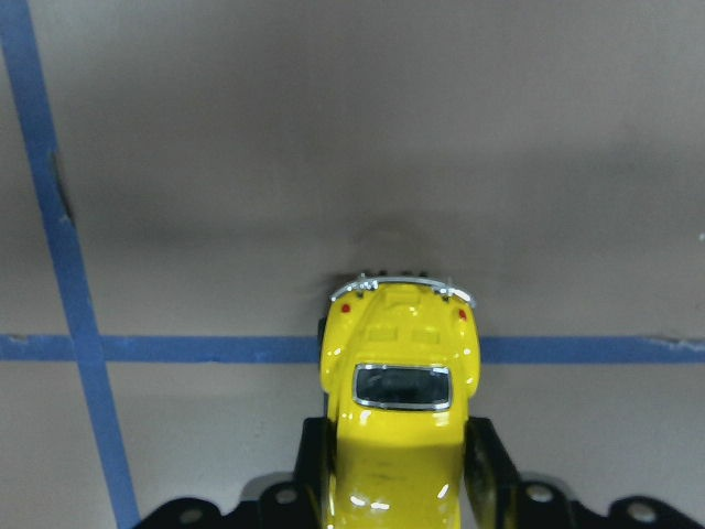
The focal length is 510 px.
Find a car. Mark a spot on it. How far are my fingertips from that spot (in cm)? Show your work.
Where the fingertips would meet: pixel (395, 449), depth ~ 16.0 cm
Car: pixel (400, 347), depth ~ 13.9 cm
Ahead = object depth - fingertip depth = 13.9 - 16.0 = -2.1 cm
Right of the fingertips ~ 0.0 cm
Down from the fingertips ~ -3.5 cm
Total distance = sqrt(ahead**2 + right**2 + down**2) = sqrt((-2.1)**2 + 0.0**2 + (-3.5)**2) = 4.1 cm
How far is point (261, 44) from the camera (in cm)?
13.8
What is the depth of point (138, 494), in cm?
19.5
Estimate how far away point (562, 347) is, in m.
0.165
